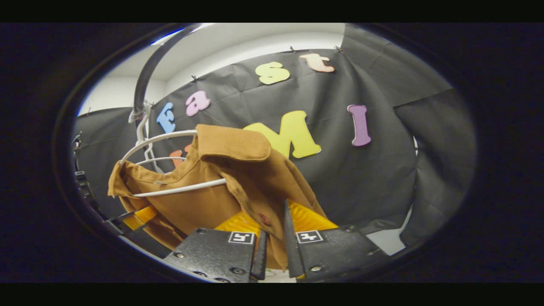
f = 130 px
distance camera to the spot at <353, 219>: 75.7 centimeters
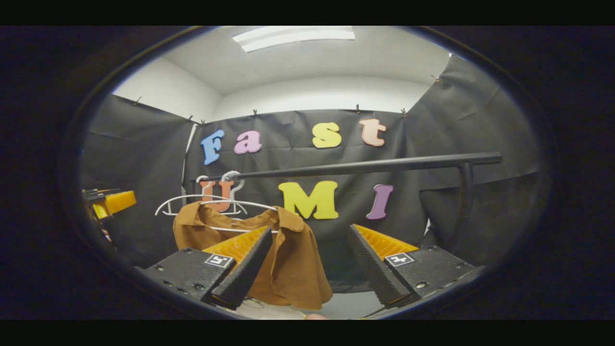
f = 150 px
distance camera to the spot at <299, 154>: 88.6 centimeters
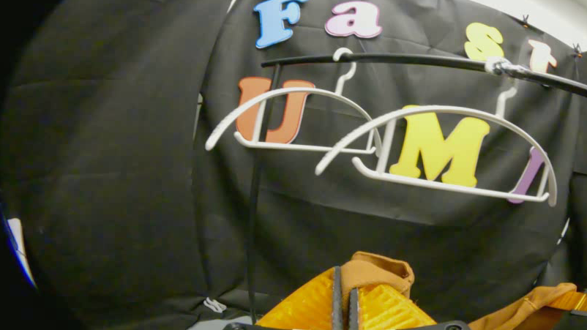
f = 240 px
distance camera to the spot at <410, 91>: 67.5 centimeters
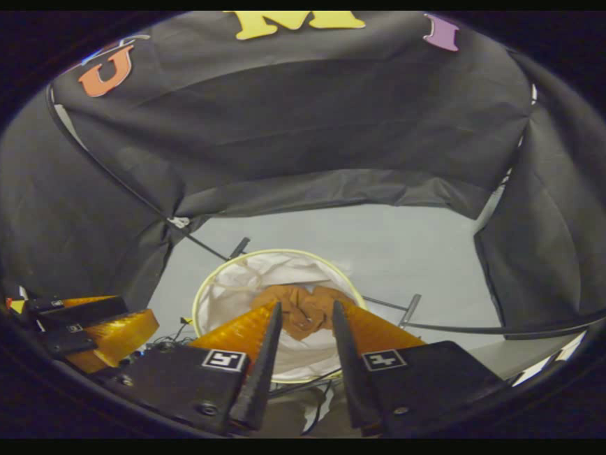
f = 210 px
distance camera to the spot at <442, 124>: 55.4 centimeters
